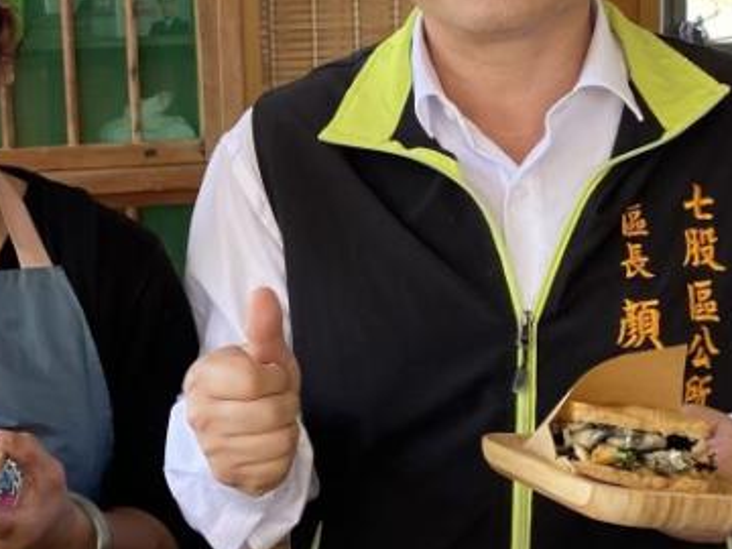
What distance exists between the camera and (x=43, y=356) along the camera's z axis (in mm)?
1979

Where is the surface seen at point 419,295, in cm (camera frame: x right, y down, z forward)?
(6, 3, 187)

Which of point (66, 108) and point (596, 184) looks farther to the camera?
point (66, 108)

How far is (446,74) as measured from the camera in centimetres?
198

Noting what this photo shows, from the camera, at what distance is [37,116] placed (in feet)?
11.5

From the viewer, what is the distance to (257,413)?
5.18ft

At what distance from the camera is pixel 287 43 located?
362 cm

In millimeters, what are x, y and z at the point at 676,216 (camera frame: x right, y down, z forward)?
(369, -69, 1898)

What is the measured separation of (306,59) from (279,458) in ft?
7.03

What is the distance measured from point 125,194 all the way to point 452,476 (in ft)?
5.78

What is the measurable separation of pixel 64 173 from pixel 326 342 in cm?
167

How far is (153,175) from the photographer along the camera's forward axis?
3.47 meters

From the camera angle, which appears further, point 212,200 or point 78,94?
point 78,94

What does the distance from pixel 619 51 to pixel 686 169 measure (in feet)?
0.57

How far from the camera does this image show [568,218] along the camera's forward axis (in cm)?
188

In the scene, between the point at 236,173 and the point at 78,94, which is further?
the point at 78,94

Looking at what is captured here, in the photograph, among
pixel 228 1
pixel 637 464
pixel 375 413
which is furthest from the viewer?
pixel 228 1

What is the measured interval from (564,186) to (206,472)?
0.56 m

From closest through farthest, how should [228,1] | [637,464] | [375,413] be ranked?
1. [637,464]
2. [375,413]
3. [228,1]

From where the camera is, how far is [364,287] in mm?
1897

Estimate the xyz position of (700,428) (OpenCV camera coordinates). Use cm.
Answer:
(35, 16, 167)

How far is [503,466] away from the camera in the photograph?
5.47 feet

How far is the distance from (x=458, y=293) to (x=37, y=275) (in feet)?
1.82
